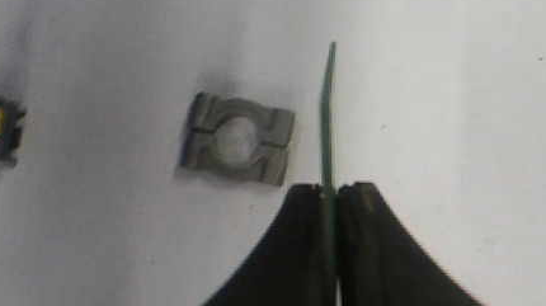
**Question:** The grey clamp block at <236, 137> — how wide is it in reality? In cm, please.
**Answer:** 5.1 centimetres

